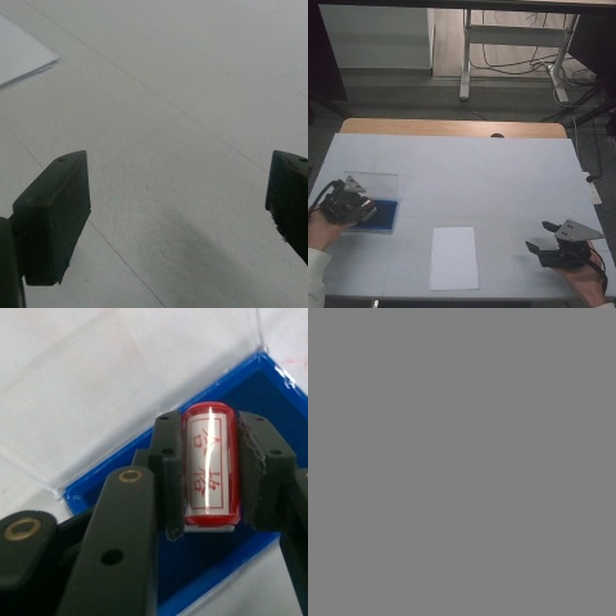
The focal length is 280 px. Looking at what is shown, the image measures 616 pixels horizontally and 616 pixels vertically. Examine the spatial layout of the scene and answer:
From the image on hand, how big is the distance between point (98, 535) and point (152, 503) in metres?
0.01

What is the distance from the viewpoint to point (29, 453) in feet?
0.59

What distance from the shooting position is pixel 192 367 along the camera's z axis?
170 mm

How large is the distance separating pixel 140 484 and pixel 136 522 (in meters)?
0.02

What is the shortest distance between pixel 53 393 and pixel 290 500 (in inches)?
6.36

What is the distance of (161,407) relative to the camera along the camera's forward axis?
16.8 cm

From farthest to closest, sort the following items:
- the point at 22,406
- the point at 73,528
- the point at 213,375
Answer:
the point at 22,406 → the point at 213,375 → the point at 73,528

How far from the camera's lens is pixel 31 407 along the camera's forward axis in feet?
0.62

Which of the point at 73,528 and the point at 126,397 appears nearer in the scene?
the point at 73,528

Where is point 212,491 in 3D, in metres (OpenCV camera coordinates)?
(0.020, 0.010, 0.091)

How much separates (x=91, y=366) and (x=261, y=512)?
0.15m

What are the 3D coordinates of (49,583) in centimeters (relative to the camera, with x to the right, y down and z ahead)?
(-2.3, 2.7, 6.4)

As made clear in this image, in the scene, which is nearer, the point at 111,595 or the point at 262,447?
the point at 111,595

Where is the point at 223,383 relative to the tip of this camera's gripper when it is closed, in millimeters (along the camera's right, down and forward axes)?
(18, -37, 37)

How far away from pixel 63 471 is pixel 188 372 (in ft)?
0.31

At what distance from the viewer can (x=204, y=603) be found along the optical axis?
5.40 inches

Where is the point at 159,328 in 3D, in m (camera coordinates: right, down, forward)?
(0.004, -0.087, 0.182)

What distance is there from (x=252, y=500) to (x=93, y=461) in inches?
4.27

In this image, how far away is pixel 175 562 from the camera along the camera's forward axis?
13.3 cm

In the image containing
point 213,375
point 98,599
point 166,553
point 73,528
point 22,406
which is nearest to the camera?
point 98,599

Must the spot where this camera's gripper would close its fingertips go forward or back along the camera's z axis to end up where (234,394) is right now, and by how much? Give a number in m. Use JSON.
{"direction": "forward", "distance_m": 0.038}

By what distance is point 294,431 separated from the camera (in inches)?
5.18

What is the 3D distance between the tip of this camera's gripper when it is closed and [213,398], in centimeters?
5.0

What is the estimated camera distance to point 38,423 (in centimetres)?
18.5

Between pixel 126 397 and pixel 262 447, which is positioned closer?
pixel 262 447

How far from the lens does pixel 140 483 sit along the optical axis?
0.08 m

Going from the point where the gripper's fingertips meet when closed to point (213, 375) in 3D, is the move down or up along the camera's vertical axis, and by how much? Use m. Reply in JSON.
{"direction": "up", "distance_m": 0.048}
